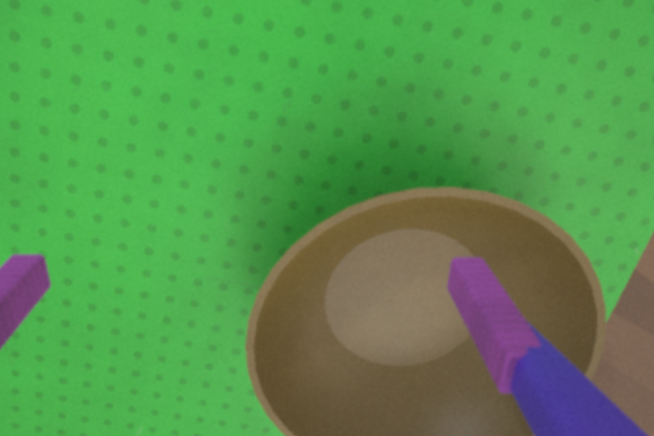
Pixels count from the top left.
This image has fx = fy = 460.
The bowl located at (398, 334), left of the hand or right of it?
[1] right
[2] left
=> 1
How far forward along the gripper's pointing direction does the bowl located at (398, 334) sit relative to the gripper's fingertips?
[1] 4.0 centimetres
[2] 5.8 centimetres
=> 2
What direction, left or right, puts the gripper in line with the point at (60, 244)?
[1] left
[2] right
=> 1
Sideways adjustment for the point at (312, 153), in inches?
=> Right 0.7 inches
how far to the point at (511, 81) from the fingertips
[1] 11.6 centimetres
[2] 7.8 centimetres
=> 1
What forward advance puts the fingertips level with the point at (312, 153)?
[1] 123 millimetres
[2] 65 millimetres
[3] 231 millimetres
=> 2
